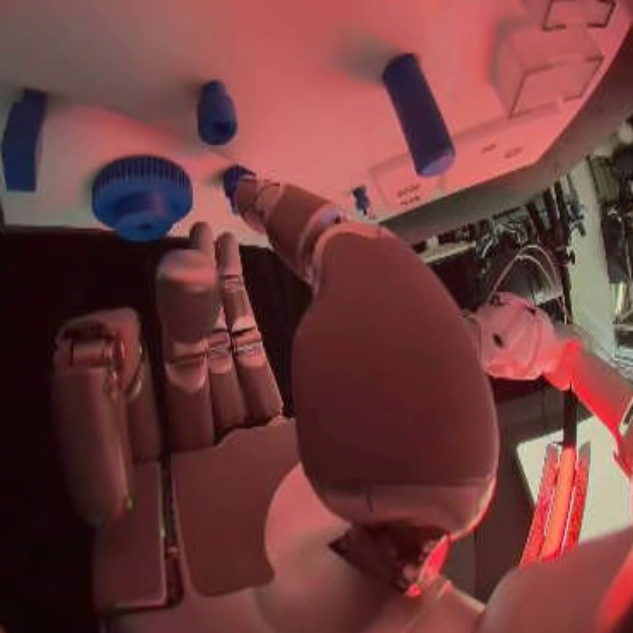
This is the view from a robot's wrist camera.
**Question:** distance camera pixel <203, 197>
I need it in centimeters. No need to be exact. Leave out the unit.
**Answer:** 14

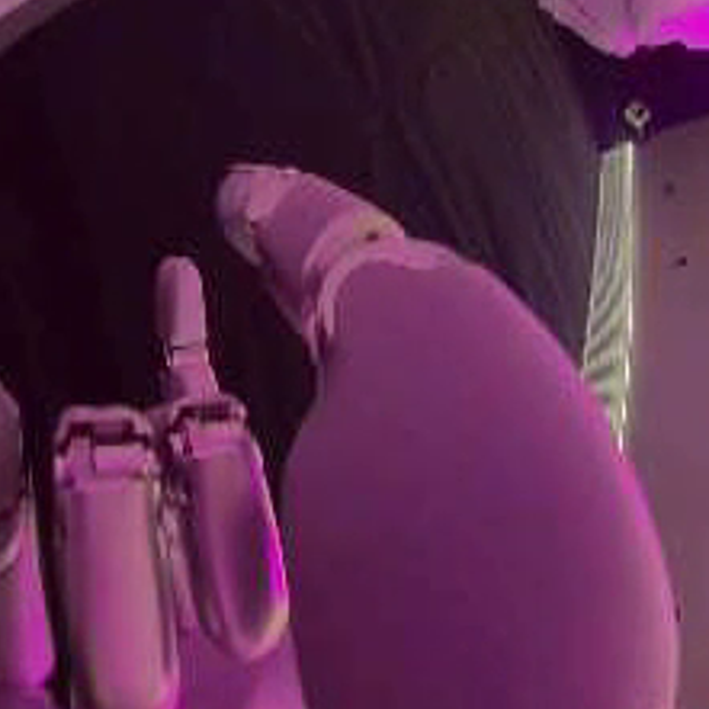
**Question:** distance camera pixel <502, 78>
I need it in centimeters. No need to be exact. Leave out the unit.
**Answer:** 153

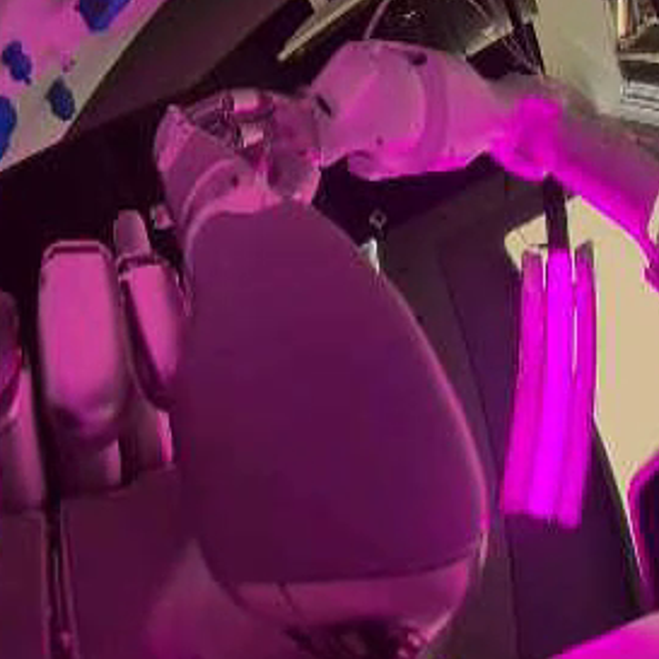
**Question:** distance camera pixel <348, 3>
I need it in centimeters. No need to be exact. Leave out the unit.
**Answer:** 116

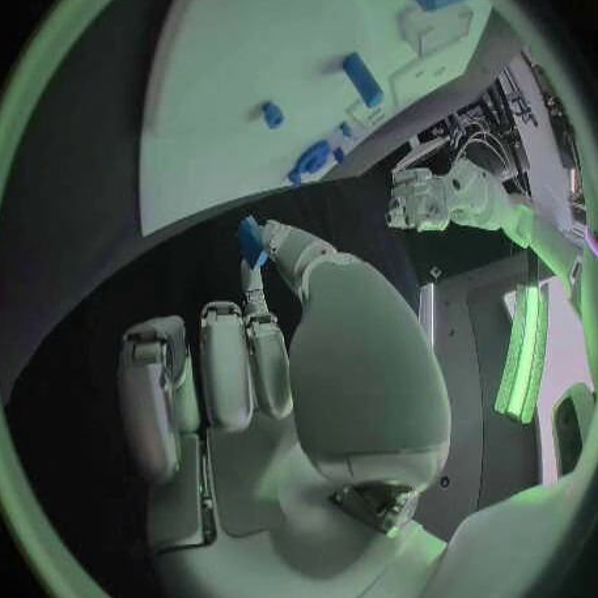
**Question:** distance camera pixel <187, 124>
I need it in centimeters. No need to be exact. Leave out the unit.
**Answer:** 7

